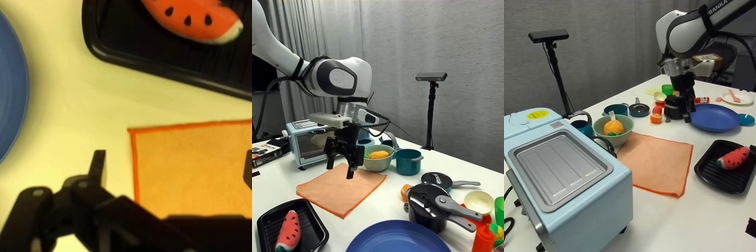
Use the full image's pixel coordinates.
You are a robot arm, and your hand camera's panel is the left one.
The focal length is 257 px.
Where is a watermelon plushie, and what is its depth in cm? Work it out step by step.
Location: (196, 21)
Edges: (157, 22), (242, 22)
Span in pixels = 242 − 157 = 85 px
True span ≈ 8.5 cm
Distance = focal length × true span / span in pixels = 257 × 8.5 / 85 = 25.7 cm
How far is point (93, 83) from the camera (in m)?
0.304
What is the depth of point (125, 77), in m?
0.305
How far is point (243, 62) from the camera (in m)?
0.306
